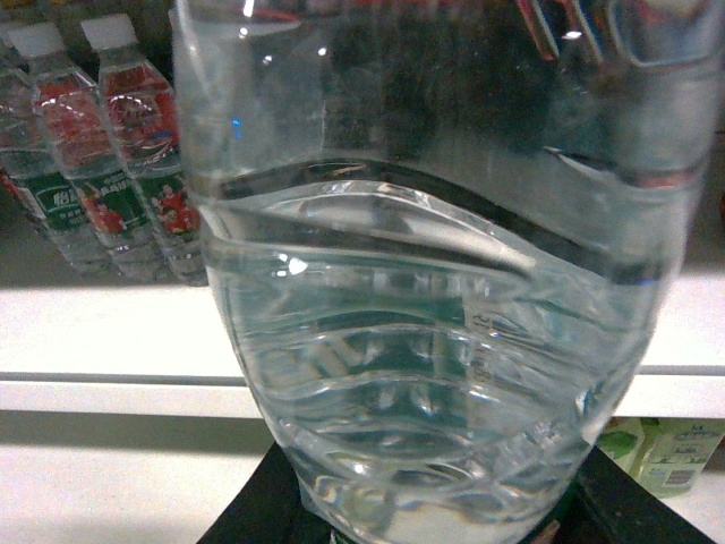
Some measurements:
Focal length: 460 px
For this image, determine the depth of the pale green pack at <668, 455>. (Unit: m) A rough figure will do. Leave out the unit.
0.41
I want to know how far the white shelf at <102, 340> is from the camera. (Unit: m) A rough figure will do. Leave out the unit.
0.39
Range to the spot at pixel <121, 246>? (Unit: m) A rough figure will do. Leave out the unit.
0.41
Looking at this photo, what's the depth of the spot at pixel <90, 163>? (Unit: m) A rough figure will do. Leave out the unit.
0.37
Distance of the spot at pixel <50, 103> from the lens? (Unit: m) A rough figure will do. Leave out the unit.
0.35
